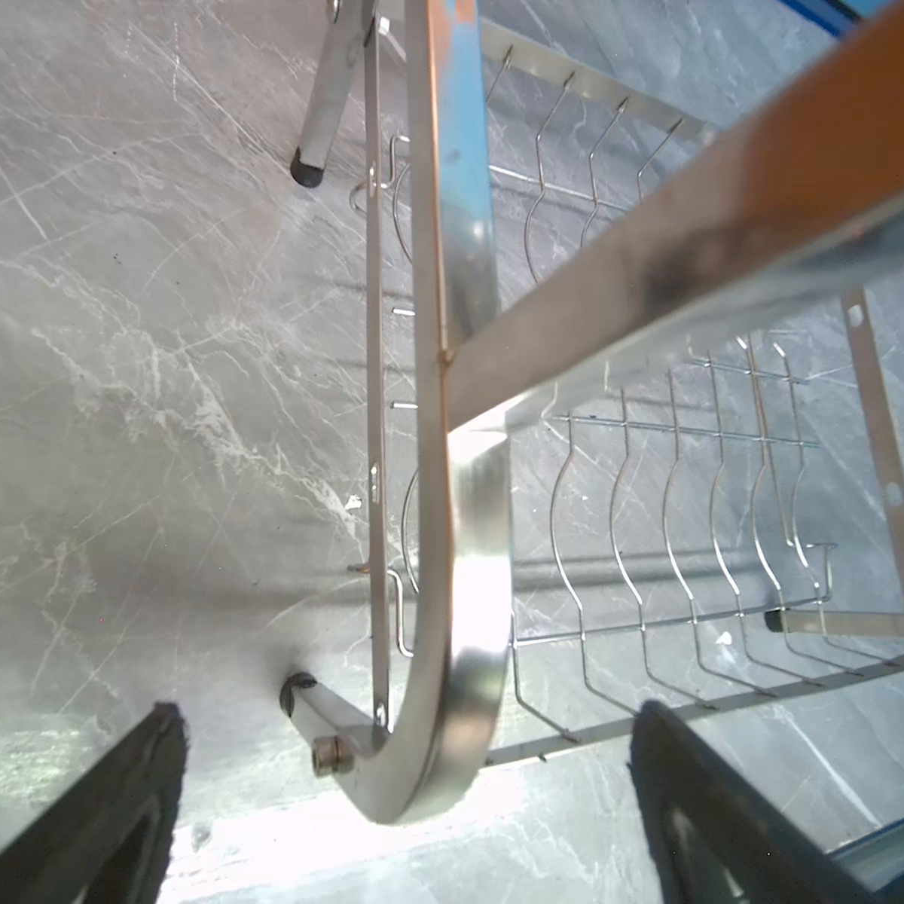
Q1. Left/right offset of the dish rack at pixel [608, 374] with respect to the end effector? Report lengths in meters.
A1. The left-right offset of the dish rack with respect to the end effector is 0.032 meters to the right.

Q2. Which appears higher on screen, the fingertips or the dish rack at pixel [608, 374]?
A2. The dish rack at pixel [608, 374] is higher in the image.

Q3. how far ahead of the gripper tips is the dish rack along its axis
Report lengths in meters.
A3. The gripper's remaining advance to be level with the dish rack is 0.018 meters.

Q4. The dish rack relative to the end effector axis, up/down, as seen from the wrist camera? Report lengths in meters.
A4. In the gripper frame, the vertical correction needed to align with the dish rack is 0.060 meters up.

